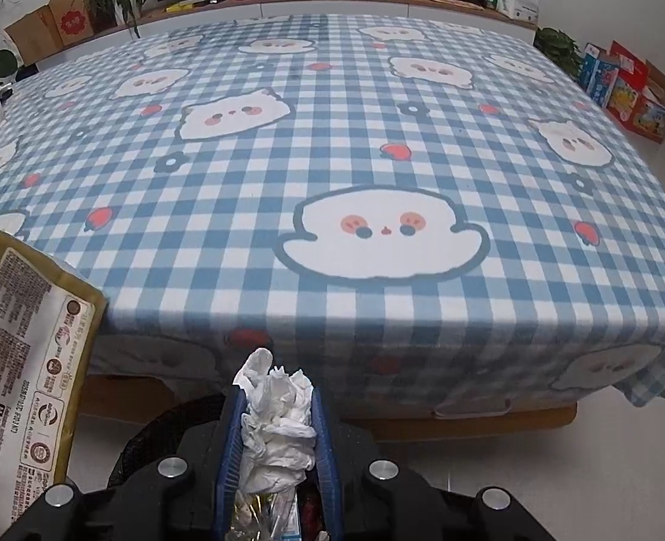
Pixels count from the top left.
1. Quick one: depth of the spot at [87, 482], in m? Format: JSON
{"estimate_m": 0.478}
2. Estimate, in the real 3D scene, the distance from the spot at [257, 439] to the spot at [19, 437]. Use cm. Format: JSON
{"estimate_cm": 11.8}
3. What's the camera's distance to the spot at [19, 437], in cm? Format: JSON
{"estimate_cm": 11.0}
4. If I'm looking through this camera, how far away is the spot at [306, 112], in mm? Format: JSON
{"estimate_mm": 309}
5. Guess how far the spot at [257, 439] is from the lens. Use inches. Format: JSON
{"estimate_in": 4.3}
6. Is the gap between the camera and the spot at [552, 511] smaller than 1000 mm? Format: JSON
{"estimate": true}
